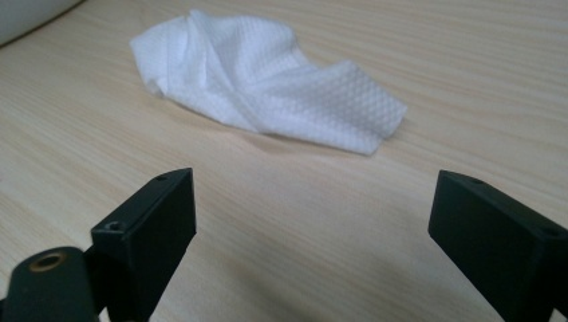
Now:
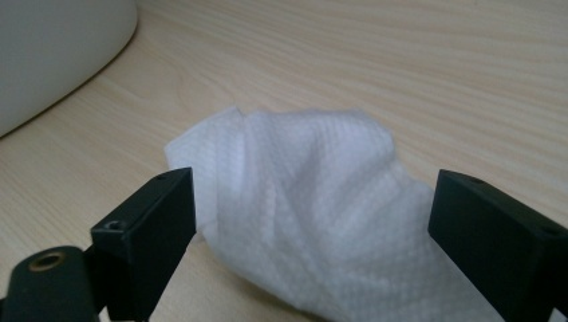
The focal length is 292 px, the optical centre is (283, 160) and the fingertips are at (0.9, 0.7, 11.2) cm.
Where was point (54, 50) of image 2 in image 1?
out of view
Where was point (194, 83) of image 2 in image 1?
[153, 12]
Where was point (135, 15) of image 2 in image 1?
out of view
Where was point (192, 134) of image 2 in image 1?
[150, 33]
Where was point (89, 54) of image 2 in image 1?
out of view
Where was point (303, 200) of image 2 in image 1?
[227, 59]
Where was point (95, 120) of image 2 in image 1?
[72, 37]
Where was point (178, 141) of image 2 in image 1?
[140, 38]
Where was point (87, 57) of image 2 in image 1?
out of view
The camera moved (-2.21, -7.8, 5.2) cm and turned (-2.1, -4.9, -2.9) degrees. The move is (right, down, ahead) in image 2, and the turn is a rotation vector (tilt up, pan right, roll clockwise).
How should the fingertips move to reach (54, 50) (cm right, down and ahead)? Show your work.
In image 1: out of view, so can't triangulate
Estimated depth ≈ 14.9 cm
Right of the camera = (x - centre x) * depth / focal length = (54 - 283) * 14.9 / 292 = -11.7 cm
Down from the camera = (y - centre y) * depth / focal length = (50 - 160) * 14.9 / 292 = -5.6 cm
From the fingertips = (right, down, depth) - fingertips = (-11.7, -5.6, 14.9) - (0.9, 0.7, 11.2) = (-12.6, -6.3, 3.7) cm
Would closing now pinch that exact spot? no
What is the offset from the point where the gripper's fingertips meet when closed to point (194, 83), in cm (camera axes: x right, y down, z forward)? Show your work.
In image 1: (153, 12)
Lens distortion: small
With the camera's turn undone = (153, 12) rotated by (2.1, 4.9, 2.9) degrees = (187, -2)
Shift in y = -2 - 83 = -85 px
Pixels from centre = -2 - 160 = -162 px
Depth = (focal length * move down - pixels from centre * move ahead) / shift = (292 * (-7.8) - (-162) * 5.2) / (-85) = (-2277.6 - (-842.4)) / (-85) = -1435.2 / (-85) = 16.9 cm
Right of the camera = (x - centre x) * depth / focal length = (194 - 283) * 16.9 / 292 = -5.2 cm
Down from the camera = (y - centre y) * depth / focal length = (83 - 160) * 16.9 / 292 = -4.5 cm
From the fingertips = (right, down, depth) - fingertips = (-5.2, -4.5, 16.9) - (0.9, 0.7, 11.2) = (-6.1, -5.2, 5.7) cm
Would closing now pinch that exact spot? no
